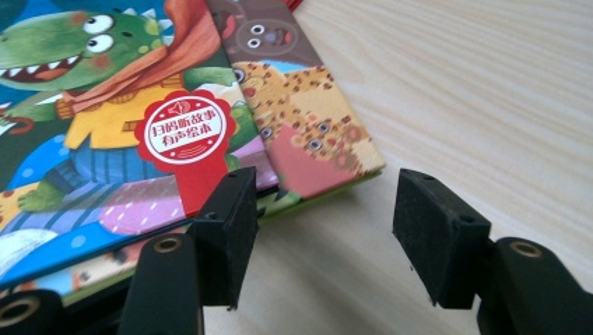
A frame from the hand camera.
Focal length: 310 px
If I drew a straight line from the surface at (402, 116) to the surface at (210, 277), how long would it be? 13.1 centimeters
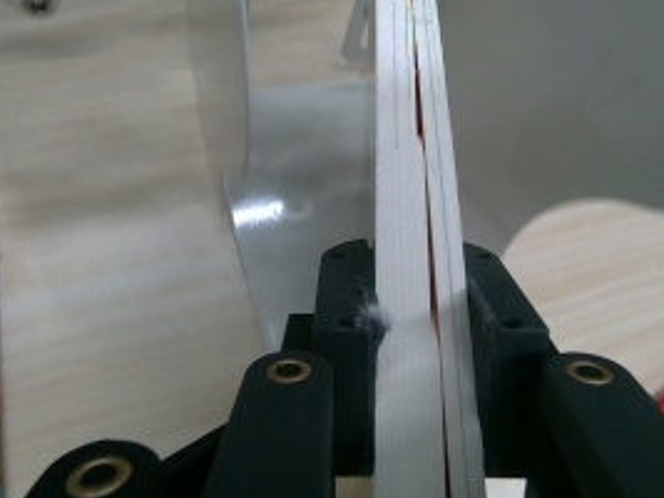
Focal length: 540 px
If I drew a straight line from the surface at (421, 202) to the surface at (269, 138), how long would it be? 15.6 centimeters
